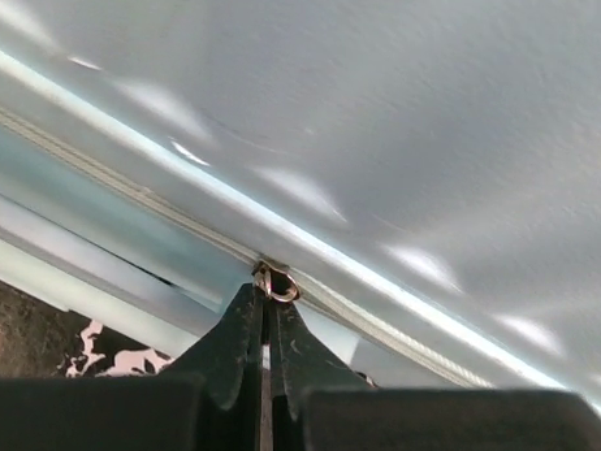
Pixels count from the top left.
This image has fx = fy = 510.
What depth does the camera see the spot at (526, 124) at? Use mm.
102 millimeters
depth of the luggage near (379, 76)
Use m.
0.101 meters
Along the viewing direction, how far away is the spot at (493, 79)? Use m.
0.096 meters
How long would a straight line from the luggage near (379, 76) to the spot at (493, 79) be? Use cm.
2.1 centimeters
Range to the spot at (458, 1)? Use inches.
3.4 inches
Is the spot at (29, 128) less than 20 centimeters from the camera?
yes
